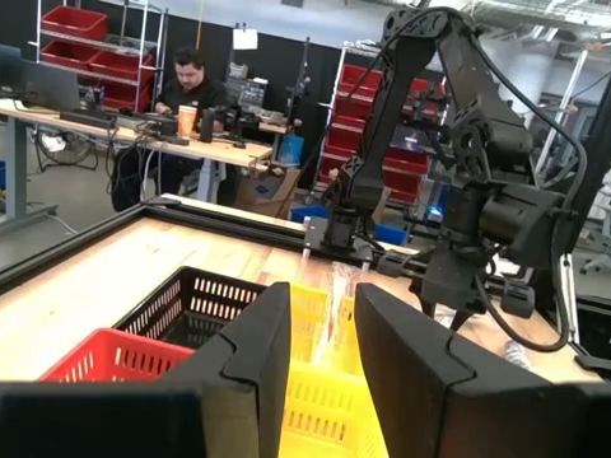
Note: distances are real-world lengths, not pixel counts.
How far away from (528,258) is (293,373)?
0.257 meters

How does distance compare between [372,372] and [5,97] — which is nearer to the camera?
[372,372]

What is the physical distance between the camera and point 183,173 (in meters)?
2.600

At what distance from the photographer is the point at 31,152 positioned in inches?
148.21

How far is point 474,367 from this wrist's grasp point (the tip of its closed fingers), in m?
0.051

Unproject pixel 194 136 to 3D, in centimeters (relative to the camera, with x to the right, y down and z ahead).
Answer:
(-65.1, -53.8, 237.9)

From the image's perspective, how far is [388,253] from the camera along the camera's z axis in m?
0.774

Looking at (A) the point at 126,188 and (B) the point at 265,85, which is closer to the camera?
(A) the point at 126,188

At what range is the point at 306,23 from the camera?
13.432 ft

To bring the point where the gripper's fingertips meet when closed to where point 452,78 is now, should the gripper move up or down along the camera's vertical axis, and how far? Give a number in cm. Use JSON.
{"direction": "up", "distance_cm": 20.4}

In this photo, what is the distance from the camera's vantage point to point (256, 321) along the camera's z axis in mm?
81

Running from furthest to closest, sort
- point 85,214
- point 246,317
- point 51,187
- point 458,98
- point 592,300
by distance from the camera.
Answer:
point 51,187, point 85,214, point 592,300, point 458,98, point 246,317

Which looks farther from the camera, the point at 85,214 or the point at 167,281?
the point at 85,214

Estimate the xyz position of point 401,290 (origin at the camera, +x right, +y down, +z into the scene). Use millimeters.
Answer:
(159, 103, 691)

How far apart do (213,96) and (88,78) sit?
3.187 metres

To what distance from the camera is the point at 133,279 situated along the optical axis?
528mm

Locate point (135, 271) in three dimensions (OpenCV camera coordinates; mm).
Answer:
(-231, 58, 548)

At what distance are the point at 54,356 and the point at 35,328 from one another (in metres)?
0.051

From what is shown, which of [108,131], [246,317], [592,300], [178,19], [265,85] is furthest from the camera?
[178,19]

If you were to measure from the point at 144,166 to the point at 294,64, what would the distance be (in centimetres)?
229.9

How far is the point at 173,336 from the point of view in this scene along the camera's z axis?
43.9cm

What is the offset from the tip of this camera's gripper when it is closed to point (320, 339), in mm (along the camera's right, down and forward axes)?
(9, 90, 302)

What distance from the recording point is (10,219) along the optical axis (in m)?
2.620

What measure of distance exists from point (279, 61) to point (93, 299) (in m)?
3.975

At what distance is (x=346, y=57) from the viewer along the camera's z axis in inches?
160.59

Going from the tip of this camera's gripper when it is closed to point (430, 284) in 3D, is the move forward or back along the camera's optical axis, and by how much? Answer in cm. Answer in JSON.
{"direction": "forward", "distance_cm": 37.5}

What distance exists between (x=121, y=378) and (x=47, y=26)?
19.514ft
